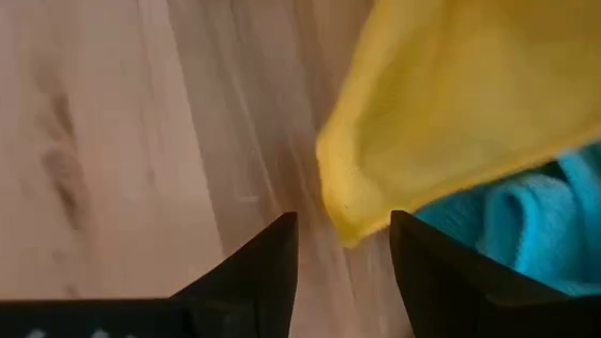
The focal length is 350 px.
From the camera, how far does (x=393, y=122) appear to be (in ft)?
0.414

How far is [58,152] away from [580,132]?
188mm

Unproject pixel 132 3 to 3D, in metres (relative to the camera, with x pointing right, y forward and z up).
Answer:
(-0.063, 0.131, 0.062)

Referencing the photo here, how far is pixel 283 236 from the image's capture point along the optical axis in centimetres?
8.5

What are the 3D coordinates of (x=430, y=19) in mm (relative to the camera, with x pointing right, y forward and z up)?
(47, 123, 54)

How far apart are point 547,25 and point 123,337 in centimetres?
15.1

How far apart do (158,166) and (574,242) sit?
153 mm

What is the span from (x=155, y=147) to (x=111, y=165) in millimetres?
17

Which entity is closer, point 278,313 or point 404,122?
point 278,313

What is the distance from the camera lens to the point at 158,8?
131mm

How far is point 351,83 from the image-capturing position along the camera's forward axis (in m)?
0.125

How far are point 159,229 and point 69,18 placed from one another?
0.279 feet

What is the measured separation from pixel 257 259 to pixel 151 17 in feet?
0.347

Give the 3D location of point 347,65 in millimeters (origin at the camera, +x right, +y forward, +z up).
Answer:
(18, 131, 39)

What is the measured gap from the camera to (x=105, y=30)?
131mm

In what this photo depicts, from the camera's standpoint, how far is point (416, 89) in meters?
0.126

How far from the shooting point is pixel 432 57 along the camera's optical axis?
0.125 metres

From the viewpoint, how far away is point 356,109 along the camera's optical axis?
0.124 m

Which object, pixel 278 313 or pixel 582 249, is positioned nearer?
pixel 278 313

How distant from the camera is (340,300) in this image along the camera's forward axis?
13.0cm
